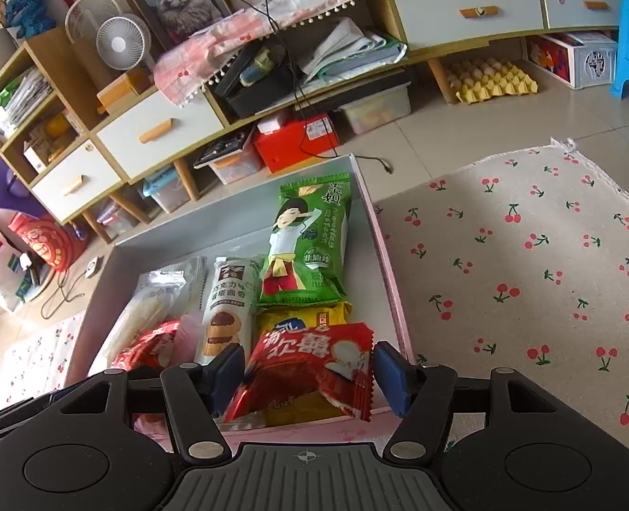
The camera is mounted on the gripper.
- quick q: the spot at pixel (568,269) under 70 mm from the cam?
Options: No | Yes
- No
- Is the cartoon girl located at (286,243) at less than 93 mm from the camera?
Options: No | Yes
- No
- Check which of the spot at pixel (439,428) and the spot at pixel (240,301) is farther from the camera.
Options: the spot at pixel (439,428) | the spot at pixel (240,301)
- the spot at pixel (240,301)
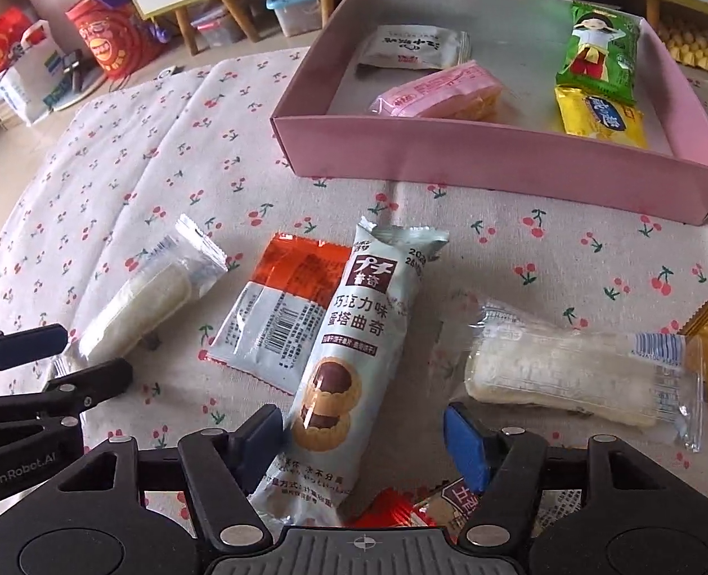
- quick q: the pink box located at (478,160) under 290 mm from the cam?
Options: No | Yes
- Yes
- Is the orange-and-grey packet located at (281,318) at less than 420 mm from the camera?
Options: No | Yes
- Yes
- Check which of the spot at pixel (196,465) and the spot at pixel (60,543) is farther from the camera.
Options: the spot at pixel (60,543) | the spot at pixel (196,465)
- the spot at pixel (196,465)
